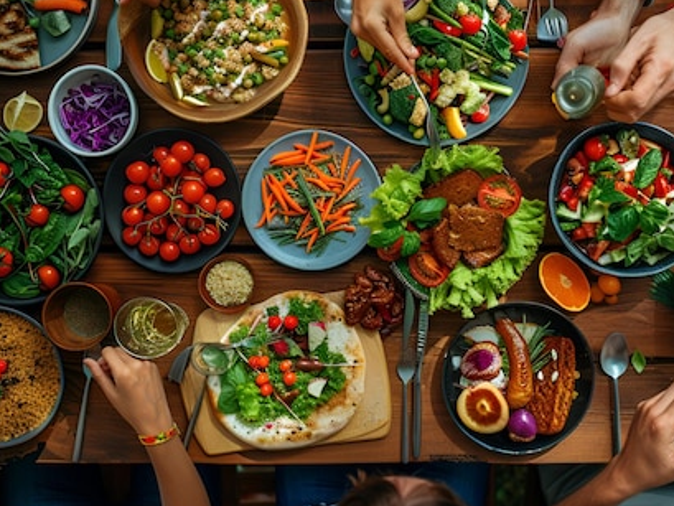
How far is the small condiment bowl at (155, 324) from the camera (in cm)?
217.0
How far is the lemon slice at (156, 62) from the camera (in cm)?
212.1
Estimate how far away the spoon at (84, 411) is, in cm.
214.6
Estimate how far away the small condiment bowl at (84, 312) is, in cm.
213.5
